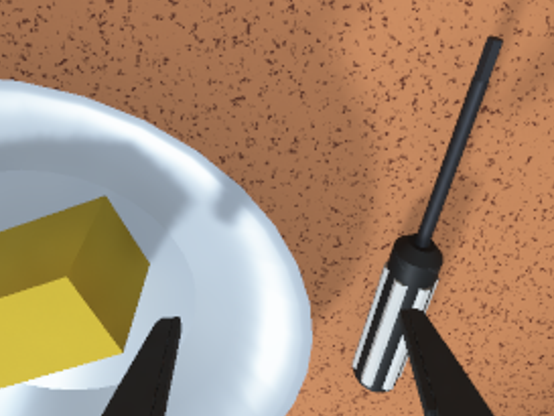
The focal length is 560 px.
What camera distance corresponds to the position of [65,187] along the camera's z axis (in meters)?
0.146

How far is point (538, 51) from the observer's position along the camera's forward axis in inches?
5.03

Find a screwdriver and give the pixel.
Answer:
(417,254)

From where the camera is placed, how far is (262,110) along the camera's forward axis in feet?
0.451

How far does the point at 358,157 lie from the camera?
14.5cm

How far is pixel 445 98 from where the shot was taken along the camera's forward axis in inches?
5.32

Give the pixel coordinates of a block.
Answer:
(19, 305)
